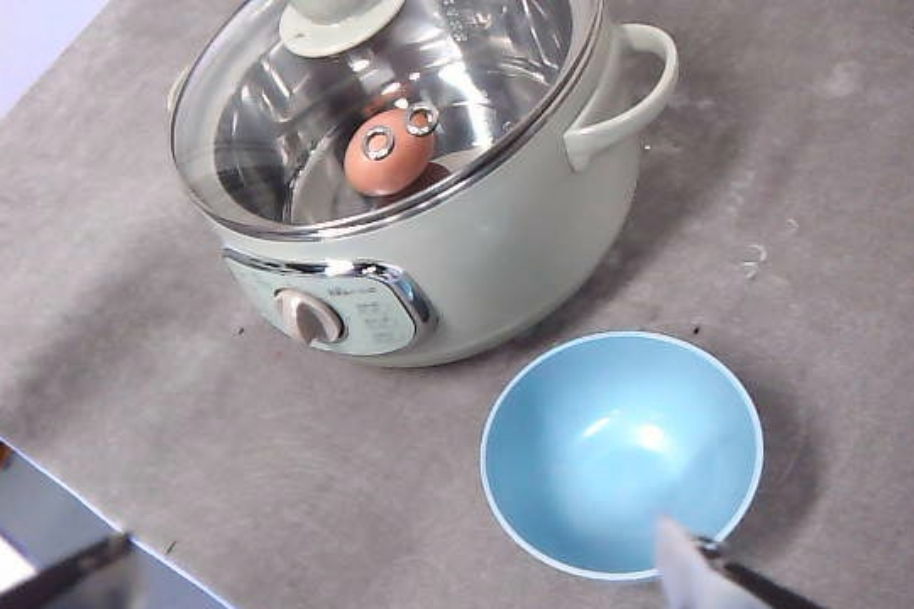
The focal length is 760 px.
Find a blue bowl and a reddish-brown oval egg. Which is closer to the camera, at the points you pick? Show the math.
Blue bowl: pixel (623, 430), depth ≈ 38.5 cm
Reddish-brown oval egg: pixel (371, 176), depth ≈ 44.7 cm
Depths: 38.5 < 44.7
Closer: blue bowl
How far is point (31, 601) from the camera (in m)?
0.100
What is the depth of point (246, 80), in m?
0.466
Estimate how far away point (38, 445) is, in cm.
54.9
